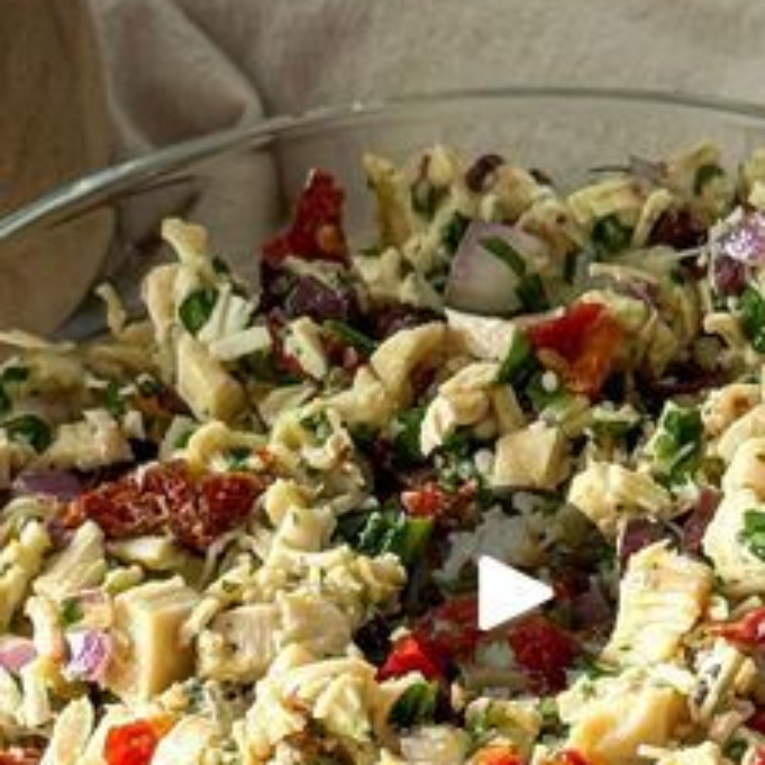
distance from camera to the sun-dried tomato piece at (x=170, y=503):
1013 mm
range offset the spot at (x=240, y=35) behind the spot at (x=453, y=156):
203 mm
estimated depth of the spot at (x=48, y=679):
977 mm
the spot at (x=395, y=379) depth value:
1039 mm
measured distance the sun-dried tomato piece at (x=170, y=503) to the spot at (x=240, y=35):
305 mm
